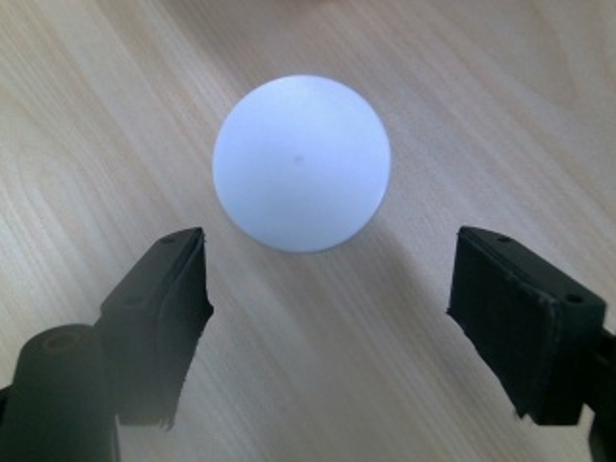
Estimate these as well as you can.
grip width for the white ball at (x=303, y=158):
0.039 meters
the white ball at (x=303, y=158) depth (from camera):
0.093 meters
